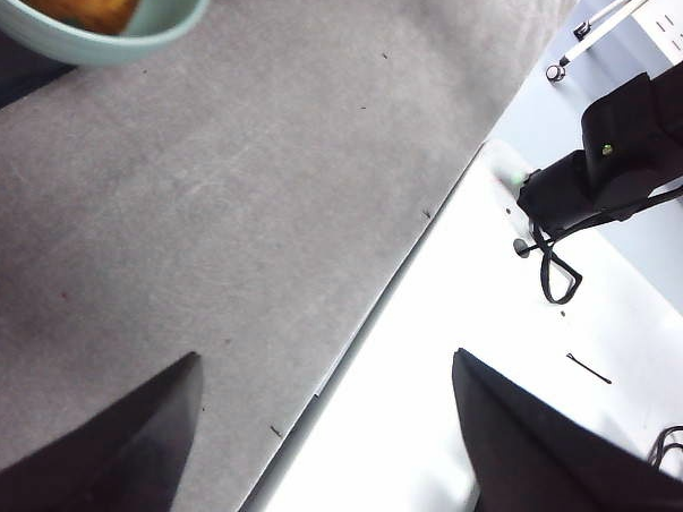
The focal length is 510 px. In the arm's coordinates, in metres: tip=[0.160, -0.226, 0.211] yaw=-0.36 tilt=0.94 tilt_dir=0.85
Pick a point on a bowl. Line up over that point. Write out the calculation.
Bowl: pixel (174, 20)
Spot straight below the gripper: (175, 451)
Error right in the picture ≈ -0.047 m
Error up in the picture ≈ 0.212 m
Picture right, in the arm's axes = (cos(yaw), sin(yaw)) = (cos(-0.36), sin(-0.36)) = (0.936, -0.352)
Picture up, in the arm's axes = (-sin(yaw), cos(yaw)) = (0.352, 0.936)
Move = error right · picture right + error up · picture up = -0.047 · (0.936, -0.352) + 0.212 · (0.352, 0.936) = (0.031, 0.215) m
Target = tip + move = (0.160, -0.226) + (0.031, 0.215) = (0.191, -0.011) m
Length of the move = √(0.031² + 0.215²) = 0.217 m
Lined up before moving (within 0.02 m)? 0.217 ≥ 0.02, so no
